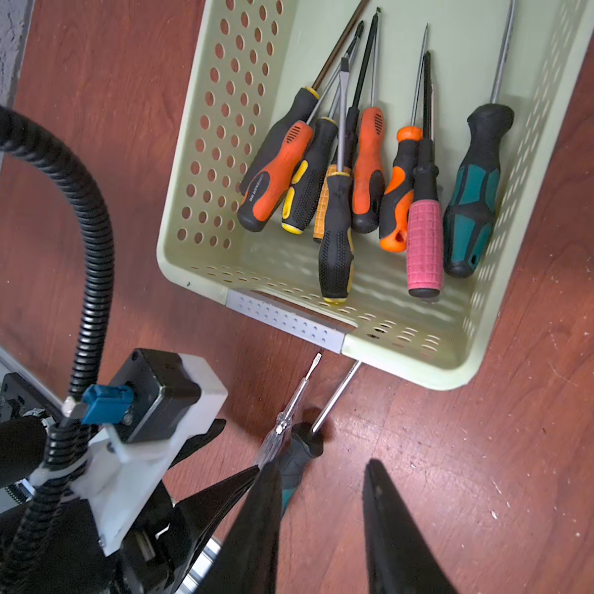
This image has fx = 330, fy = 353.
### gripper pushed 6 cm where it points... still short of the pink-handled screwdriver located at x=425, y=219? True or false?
true

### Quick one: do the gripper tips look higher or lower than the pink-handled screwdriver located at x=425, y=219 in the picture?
lower

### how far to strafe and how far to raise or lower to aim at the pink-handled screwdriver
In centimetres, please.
right 6.6, then up 3.1

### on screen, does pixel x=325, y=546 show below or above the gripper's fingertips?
below

